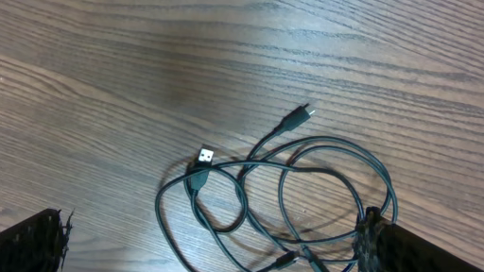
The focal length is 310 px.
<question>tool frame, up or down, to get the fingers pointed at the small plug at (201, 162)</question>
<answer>down</answer>
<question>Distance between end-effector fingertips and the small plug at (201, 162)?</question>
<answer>20.2 centimeters</answer>
